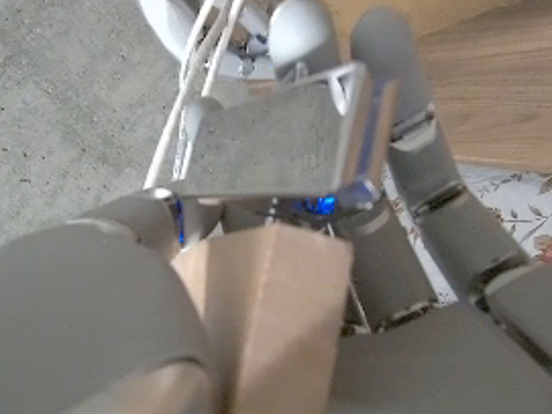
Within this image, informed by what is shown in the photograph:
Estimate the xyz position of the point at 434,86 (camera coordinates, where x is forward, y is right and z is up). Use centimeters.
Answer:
(55.3, 19.2, 13.3)

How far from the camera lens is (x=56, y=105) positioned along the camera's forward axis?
0.82m

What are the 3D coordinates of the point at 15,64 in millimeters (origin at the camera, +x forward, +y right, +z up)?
(782, -447, 223)

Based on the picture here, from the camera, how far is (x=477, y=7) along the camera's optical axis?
0.33m

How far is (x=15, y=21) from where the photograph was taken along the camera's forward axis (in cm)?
77.4

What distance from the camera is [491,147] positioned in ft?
1.87

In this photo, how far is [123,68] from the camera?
2.824ft

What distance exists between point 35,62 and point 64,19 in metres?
0.09

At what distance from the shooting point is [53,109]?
81.7cm

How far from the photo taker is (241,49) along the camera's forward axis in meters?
0.42

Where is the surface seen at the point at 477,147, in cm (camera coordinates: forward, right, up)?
(59.2, 26.2, 7.0)

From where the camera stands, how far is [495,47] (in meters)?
0.44

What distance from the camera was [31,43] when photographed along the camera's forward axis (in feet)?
2.59
